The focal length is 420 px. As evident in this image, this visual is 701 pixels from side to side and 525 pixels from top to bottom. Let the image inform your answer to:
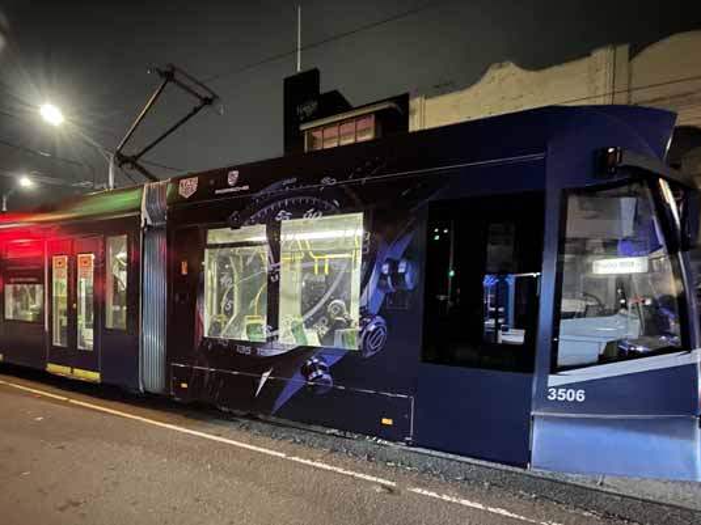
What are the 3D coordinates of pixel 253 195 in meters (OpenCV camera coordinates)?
(-1.25, -0.85, 5.22)

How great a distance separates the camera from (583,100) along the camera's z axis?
1407cm

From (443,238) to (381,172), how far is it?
0.99 meters

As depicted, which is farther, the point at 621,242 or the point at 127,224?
the point at 127,224

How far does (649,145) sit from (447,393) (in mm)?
2820

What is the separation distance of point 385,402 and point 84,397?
554cm

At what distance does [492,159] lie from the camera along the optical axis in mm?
3997

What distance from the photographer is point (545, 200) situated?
149 inches

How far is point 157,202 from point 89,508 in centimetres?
406

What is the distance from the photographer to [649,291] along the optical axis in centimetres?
385

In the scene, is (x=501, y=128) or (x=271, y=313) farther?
(x=271, y=313)

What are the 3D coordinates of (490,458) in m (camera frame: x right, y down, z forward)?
(1.24, 1.78, 3.92)

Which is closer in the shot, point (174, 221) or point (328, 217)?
point (328, 217)

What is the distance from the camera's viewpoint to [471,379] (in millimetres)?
3962

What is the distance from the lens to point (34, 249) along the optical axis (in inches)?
292

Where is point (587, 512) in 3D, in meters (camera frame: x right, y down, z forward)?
(2.01, 2.15, 3.82)

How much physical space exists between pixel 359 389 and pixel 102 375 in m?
4.64

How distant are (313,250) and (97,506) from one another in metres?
3.17

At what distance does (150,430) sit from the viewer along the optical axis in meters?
5.32

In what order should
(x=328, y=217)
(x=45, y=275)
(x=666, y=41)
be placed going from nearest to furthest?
(x=328, y=217), (x=45, y=275), (x=666, y=41)

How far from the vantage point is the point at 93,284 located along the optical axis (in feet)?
21.6

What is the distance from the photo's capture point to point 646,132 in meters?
3.93

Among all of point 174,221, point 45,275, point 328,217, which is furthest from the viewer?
point 45,275
